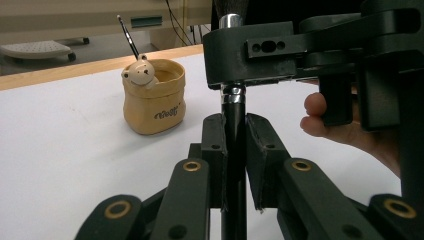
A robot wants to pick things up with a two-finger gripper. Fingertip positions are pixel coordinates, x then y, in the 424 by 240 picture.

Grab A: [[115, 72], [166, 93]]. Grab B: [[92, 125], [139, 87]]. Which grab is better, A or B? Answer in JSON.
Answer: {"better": "A", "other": "finger_hits_object"}

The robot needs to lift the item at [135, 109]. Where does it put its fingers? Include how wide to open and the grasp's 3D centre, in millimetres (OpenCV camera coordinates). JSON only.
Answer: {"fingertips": [[117, 81], [190, 73]], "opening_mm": 89, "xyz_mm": [-69, -52, 265]}

